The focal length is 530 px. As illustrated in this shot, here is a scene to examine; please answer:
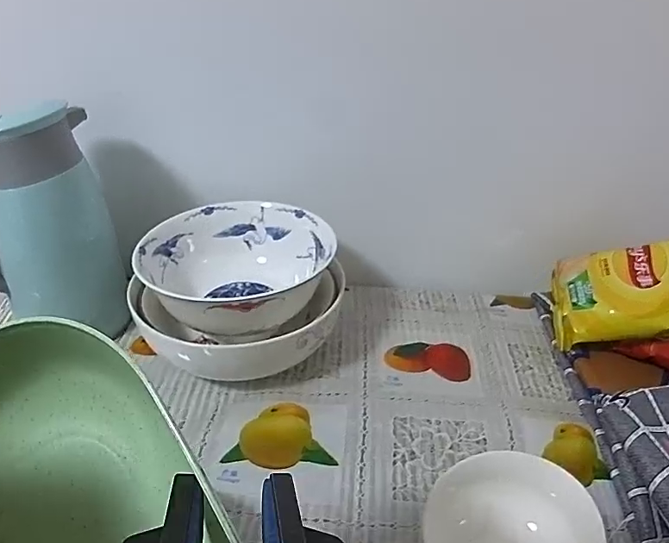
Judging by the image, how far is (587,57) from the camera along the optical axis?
1.537 ft

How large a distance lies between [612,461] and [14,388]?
0.420 m

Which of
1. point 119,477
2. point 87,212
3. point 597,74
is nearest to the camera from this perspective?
point 119,477

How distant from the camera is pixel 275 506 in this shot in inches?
3.69

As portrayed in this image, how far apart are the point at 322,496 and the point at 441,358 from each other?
189 millimetres

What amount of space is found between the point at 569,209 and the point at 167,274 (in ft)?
1.417

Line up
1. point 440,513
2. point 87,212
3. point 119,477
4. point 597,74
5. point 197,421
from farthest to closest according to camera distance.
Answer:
point 597,74, point 87,212, point 197,421, point 440,513, point 119,477

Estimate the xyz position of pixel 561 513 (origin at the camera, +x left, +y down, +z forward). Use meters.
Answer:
(-0.156, 0.148, 0.299)

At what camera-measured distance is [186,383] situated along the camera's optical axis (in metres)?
0.443

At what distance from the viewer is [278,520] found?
0.292 feet

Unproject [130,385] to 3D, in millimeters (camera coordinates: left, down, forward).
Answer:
(50, 28, 122)

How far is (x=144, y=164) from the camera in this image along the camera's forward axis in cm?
52.3

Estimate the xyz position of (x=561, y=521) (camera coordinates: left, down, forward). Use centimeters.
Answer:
(-15.6, 15.3, 29.7)

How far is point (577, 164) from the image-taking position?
0.528 metres

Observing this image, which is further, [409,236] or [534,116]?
[409,236]

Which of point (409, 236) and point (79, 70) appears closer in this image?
point (79, 70)

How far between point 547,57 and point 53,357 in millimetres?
513

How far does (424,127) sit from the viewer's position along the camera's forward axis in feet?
1.682

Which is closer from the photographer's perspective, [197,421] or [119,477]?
[119,477]

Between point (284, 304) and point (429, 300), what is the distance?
0.692 feet

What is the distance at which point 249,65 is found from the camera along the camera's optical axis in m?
0.478

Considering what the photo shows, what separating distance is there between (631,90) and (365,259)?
1.177ft

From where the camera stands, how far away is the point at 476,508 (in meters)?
0.321
